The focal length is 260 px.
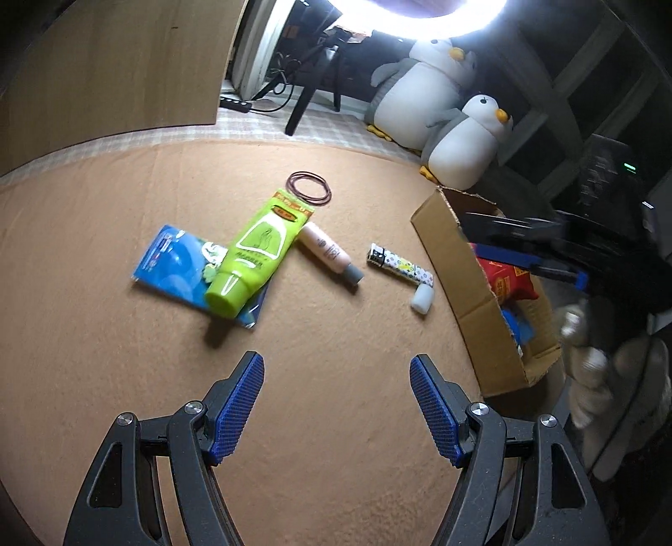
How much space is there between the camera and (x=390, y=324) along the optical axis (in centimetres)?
24.2

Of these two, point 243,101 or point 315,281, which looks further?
point 243,101

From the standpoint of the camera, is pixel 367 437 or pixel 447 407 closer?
pixel 447 407

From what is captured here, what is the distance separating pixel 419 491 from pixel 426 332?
6.36 inches

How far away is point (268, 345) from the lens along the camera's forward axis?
188mm

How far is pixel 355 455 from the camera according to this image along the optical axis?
0.169 m

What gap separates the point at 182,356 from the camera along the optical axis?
6.16 inches

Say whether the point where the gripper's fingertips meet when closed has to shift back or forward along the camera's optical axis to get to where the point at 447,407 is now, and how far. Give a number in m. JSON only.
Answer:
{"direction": "back", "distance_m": 0.056}

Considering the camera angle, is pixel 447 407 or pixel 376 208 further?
pixel 376 208

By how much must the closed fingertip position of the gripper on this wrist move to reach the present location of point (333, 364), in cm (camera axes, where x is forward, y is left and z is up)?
(7.0, 0.2, -2.9)

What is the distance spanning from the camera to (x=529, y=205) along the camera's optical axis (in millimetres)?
809

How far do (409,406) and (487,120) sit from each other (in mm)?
444

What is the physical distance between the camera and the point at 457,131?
351 mm

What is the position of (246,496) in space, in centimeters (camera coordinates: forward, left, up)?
(12.5, 6.2, -14.5)

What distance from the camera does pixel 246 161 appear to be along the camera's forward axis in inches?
10.75

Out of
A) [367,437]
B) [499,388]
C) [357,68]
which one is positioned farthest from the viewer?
[357,68]

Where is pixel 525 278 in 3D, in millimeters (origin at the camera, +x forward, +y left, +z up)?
(258, -233, 9)

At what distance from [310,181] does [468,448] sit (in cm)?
30.4

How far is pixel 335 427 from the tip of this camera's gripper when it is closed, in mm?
86

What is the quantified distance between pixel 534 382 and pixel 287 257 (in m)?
0.280

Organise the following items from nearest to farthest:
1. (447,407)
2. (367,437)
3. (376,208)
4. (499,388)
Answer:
(447,407) < (367,437) < (499,388) < (376,208)

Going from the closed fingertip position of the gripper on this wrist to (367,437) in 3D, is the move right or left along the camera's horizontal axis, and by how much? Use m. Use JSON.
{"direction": "right", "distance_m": 0.025}

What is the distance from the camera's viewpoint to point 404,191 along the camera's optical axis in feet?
1.225

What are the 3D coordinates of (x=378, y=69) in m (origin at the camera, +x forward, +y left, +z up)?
(0.375, -0.083, 0.430)

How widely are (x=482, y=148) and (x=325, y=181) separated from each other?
29.1 centimetres

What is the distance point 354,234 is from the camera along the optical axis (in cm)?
28.1

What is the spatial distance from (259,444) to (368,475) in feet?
0.293
